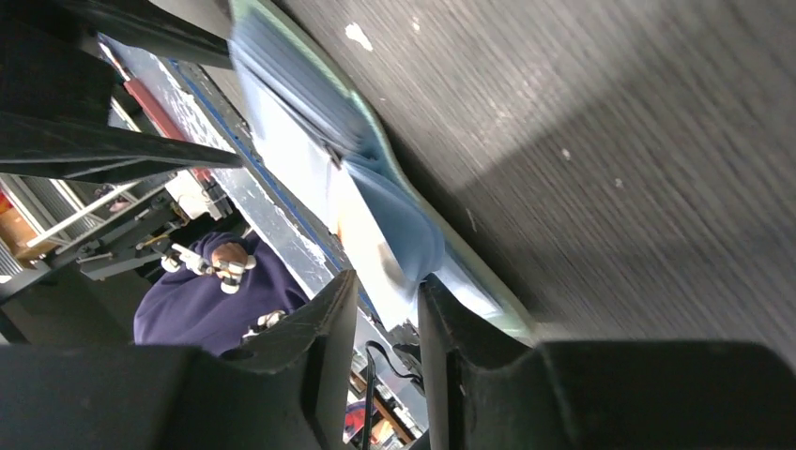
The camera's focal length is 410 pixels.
the curled bluish pocket leaf at (404, 226) depth:
13.0 centimeters
sideways offset of the curled bluish pocket leaf at (404, 226) from fingertips:
0.7 centimeters right
